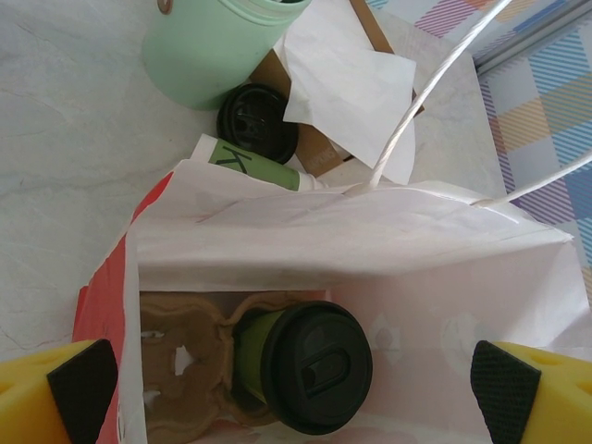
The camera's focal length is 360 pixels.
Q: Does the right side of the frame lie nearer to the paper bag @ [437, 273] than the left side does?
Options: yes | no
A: yes
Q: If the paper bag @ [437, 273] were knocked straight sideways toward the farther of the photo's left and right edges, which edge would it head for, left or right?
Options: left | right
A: left
